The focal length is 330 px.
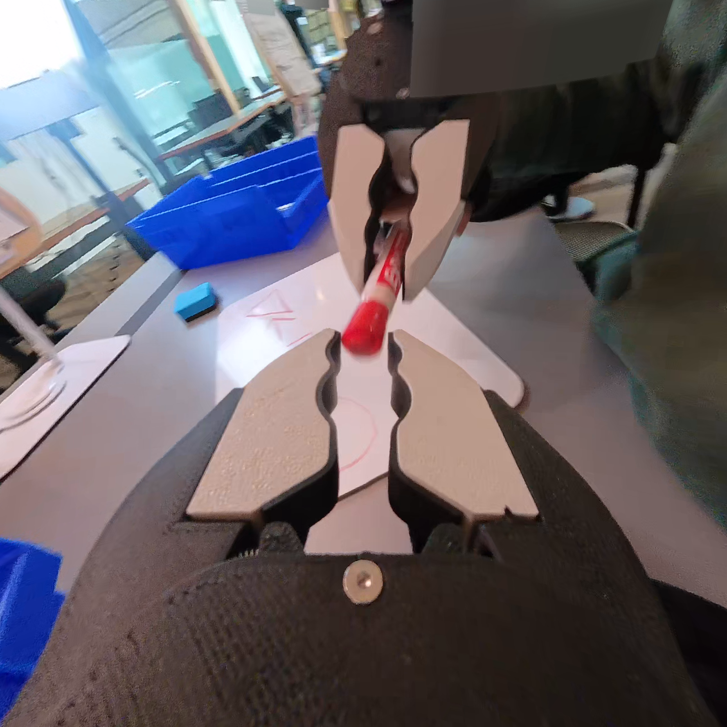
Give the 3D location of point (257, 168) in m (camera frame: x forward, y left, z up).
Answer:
(0.630, 0.206, 0.379)

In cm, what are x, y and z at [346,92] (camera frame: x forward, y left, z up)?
(17.7, 1.0, 14.9)

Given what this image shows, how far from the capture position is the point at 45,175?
4.02 meters

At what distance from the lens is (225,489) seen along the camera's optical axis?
0.07 meters

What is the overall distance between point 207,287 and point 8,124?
560 mm

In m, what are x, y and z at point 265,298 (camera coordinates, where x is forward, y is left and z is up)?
(0.428, 0.128, 0.087)

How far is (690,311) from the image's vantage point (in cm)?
16.3

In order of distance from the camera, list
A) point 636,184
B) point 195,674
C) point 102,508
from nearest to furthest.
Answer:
1. point 195,674
2. point 102,508
3. point 636,184

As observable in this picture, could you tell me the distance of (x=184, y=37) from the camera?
447.0 cm

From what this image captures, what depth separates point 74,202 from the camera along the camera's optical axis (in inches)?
168.55

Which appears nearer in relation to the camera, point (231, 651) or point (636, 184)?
point (231, 651)

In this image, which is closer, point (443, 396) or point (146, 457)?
point (443, 396)

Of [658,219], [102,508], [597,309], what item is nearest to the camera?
[658,219]

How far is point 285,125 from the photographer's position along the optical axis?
4059mm

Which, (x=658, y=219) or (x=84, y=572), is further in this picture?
(x=658, y=219)

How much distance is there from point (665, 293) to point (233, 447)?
230 mm

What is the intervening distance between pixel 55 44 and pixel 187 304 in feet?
1.97

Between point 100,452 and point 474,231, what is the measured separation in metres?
0.45

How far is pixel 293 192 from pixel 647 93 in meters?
0.51

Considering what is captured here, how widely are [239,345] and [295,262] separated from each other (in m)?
0.17

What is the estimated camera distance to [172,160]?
455.3 centimetres

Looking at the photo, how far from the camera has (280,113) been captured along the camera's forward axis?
3.84 m

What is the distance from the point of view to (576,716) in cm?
3.9
